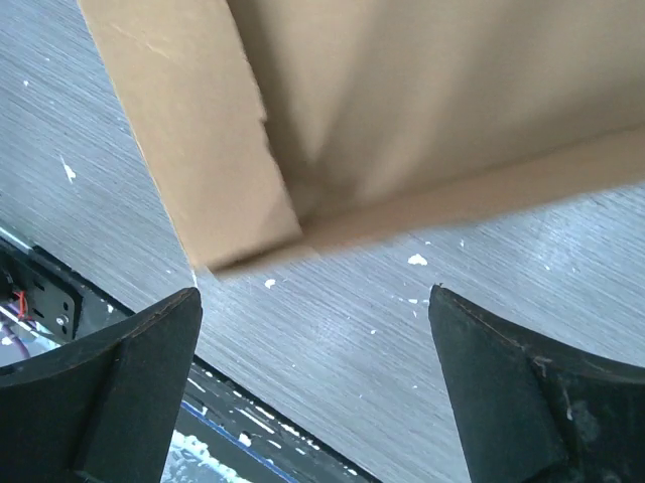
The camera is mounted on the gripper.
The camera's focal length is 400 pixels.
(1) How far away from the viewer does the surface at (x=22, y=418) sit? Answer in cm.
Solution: 6.0
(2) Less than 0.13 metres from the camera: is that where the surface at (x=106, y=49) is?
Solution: No
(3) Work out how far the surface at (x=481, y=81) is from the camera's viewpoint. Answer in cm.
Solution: 18.0
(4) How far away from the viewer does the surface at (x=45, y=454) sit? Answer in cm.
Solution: 6.7
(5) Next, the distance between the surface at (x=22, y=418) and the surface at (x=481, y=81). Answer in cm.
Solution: 19.9
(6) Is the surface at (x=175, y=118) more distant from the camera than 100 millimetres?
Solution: Yes
